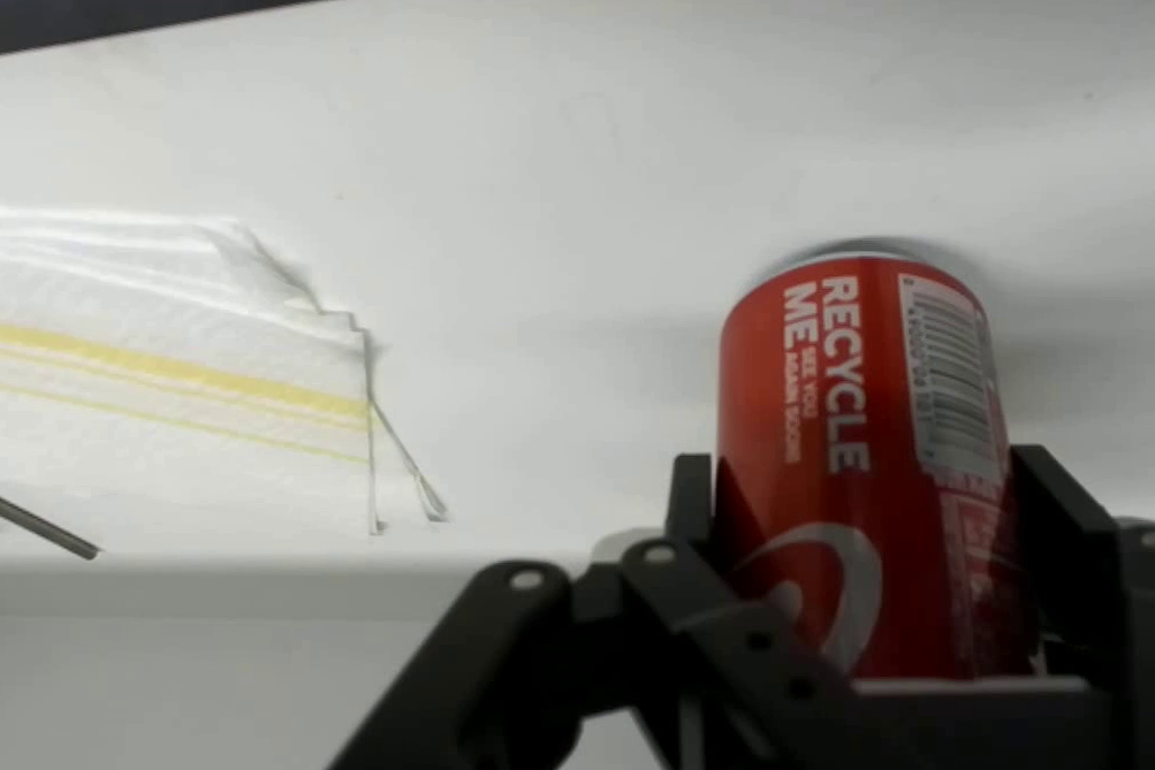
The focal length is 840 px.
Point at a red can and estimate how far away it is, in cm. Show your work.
Location: (863, 441)
Edges: (716, 493), (1007, 449)
Apparent span = sqrt((1007 - 716)**2 + (493 - 449)**2) = 294 px
True span ~ 5.2 cm
Depth = focal length * true span / apparent span = 840 * 5.2 / 294 = 14.9 cm
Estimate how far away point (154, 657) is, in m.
0.449
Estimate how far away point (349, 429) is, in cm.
25.5
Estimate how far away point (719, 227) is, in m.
0.171
